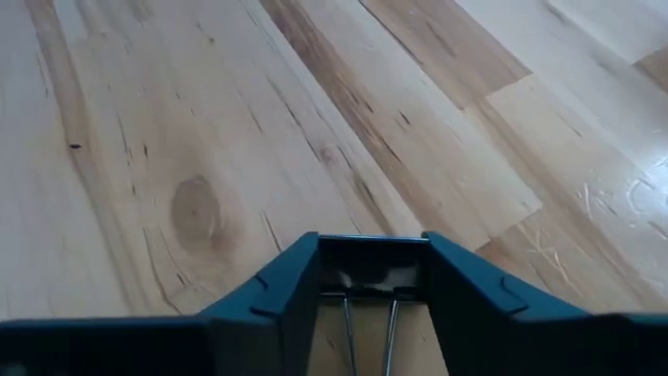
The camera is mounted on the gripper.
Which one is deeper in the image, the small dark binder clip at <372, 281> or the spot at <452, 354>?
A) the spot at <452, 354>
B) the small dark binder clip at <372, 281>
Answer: B) the small dark binder clip at <372, 281>
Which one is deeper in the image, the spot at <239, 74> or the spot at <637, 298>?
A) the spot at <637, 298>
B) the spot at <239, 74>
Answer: B) the spot at <239, 74>
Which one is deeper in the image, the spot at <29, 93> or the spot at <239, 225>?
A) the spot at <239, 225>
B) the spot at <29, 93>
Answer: B) the spot at <29, 93>
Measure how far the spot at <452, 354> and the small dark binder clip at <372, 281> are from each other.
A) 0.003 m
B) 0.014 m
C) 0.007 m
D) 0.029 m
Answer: D) 0.029 m
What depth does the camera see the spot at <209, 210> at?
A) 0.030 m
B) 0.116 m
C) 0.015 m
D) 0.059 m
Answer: B) 0.116 m
